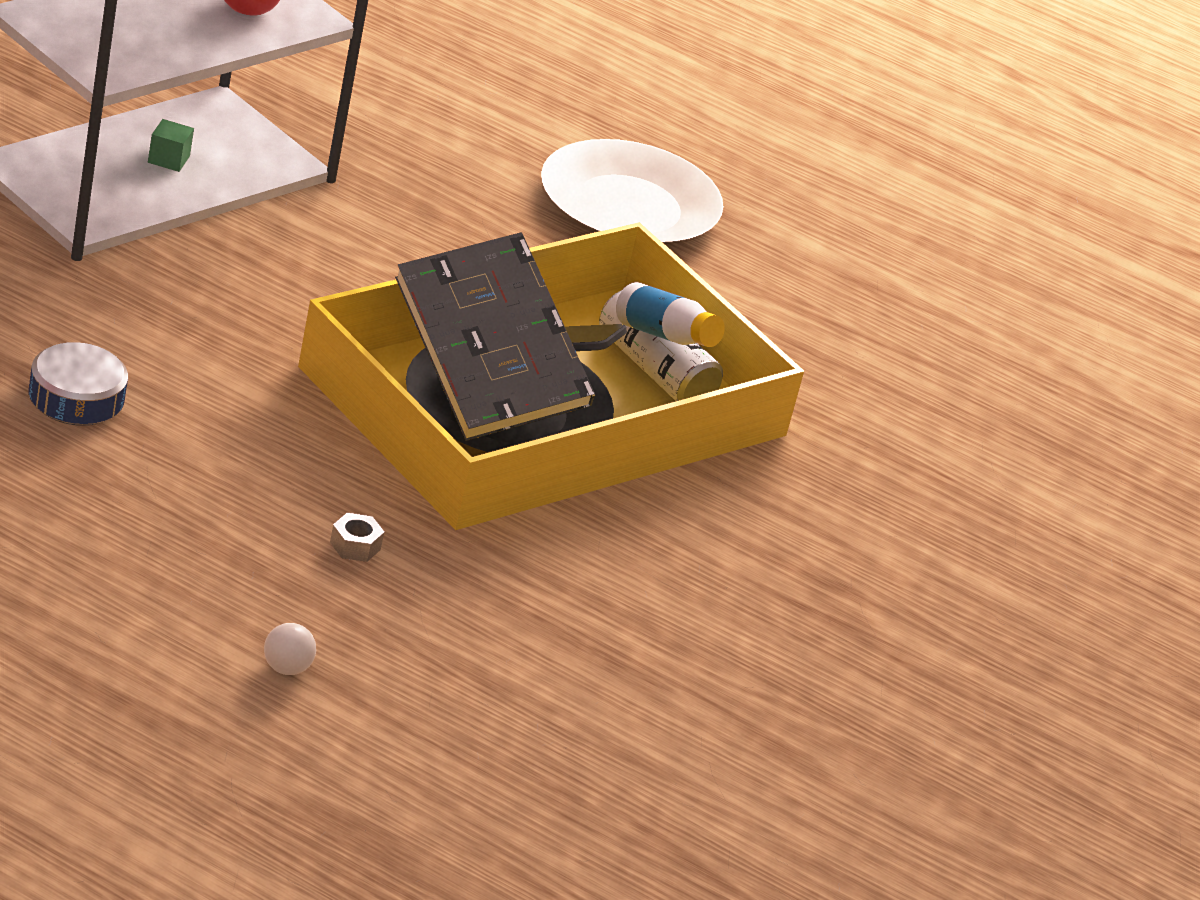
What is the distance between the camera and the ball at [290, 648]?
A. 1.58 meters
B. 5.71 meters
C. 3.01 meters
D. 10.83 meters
C

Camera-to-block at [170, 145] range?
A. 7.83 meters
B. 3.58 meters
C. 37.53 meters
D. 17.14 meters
B

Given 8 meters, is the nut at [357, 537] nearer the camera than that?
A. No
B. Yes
B

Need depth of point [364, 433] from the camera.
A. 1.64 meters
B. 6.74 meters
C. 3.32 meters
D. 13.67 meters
C

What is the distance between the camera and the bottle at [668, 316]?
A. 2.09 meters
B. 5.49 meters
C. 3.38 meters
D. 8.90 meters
C

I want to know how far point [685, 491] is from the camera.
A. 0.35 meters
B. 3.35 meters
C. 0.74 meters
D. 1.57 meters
B

